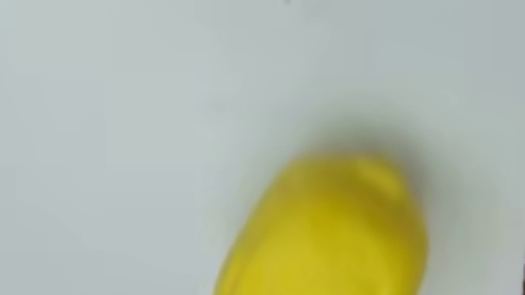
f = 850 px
the lemon at (322,283) left-right offset:
1.5 inches right.
gripper line to the lemon at (322,283), vertical (wrist cam):
3.6 inches down.
depth of the lemon at (322,283):
10.3 inches.
